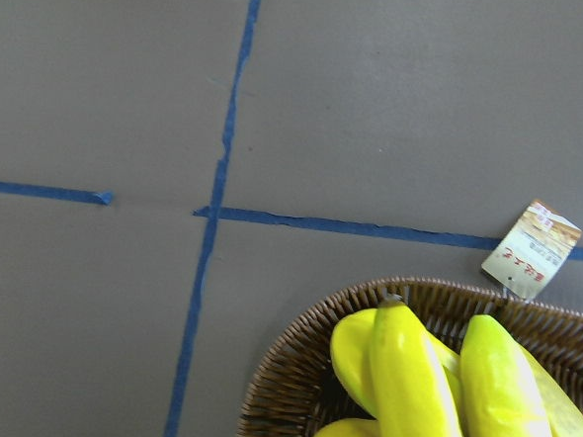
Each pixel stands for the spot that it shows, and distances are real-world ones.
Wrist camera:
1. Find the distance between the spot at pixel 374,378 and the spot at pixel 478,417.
Approx. 57 millimetres.
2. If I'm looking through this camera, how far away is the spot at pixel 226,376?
Approx. 347 millimetres.
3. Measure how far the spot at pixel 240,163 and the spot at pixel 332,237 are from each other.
Approx. 99 millimetres.
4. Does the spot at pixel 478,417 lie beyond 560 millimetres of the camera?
No.
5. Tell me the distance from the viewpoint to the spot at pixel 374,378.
Approx. 248 millimetres.
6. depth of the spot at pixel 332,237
Approx. 363 millimetres.
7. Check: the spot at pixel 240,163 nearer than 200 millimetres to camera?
No.
